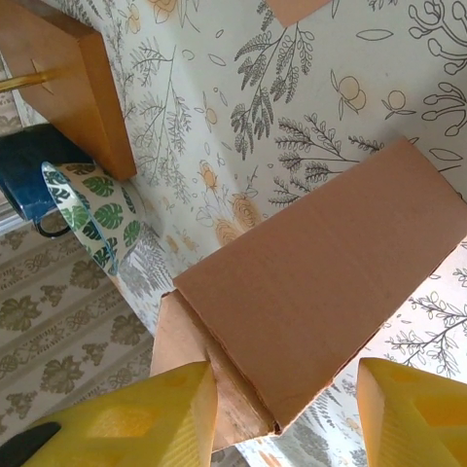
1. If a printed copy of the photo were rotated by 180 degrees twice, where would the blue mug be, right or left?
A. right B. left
B
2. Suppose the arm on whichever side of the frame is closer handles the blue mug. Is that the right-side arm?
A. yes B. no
B
